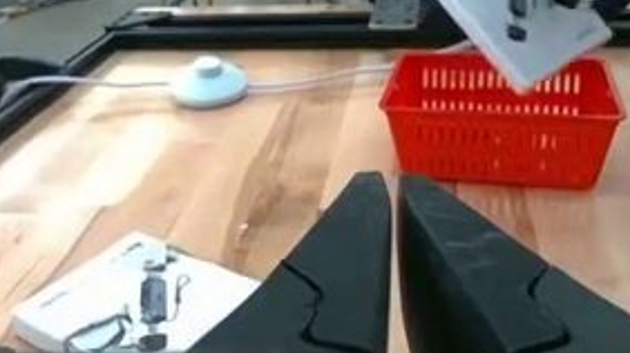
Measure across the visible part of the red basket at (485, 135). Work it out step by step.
Physical size ~ 15.0 cm
Opposite edges: (384, 112), (614, 125)
Size in the image = sqrt((614 - 384)**2 + (125 - 112)**2) = 230 px
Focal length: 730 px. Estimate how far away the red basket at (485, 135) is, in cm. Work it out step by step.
Distance from the camera = focal length * physical size / size in the image = 730 * 15.0 / 230 = 47.6 cm
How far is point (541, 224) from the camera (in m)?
0.457
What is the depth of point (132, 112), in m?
0.653
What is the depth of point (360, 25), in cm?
79.1
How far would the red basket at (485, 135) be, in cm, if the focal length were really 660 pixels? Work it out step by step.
Distance from the camera = focal length * physical size / size in the image = 660 * 15.0 / 230 = 43.0 cm
